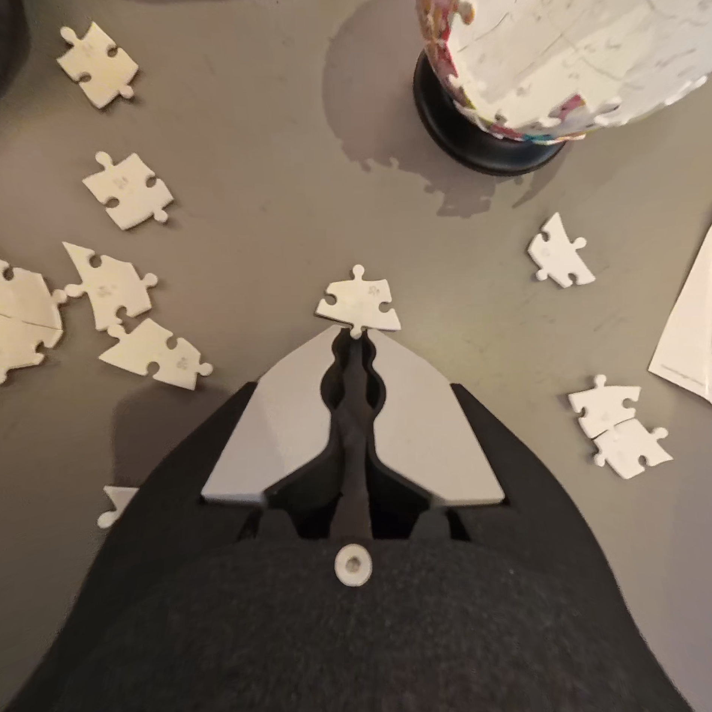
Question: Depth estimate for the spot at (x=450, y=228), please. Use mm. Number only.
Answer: 156

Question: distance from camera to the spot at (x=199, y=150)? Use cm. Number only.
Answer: 14

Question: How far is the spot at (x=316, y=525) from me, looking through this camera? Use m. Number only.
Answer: 0.14

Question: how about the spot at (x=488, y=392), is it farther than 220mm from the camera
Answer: nope

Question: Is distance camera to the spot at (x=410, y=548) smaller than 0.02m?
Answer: nope

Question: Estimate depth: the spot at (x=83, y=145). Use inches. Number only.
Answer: 5

